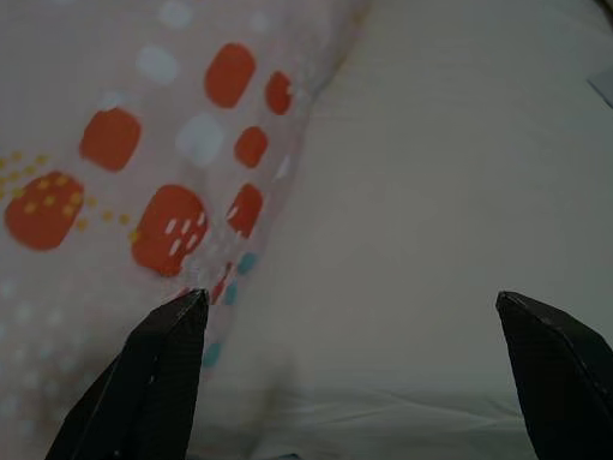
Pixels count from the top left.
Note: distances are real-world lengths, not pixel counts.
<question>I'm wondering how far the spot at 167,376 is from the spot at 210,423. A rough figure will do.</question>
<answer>11 in</answer>
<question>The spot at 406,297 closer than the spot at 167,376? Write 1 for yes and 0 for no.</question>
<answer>0</answer>
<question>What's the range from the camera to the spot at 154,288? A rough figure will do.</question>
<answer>10 in</answer>
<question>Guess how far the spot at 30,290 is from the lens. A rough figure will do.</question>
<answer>9 in</answer>
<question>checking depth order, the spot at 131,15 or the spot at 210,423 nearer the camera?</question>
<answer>the spot at 131,15</answer>
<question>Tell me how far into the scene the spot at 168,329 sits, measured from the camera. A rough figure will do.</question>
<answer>4 in</answer>
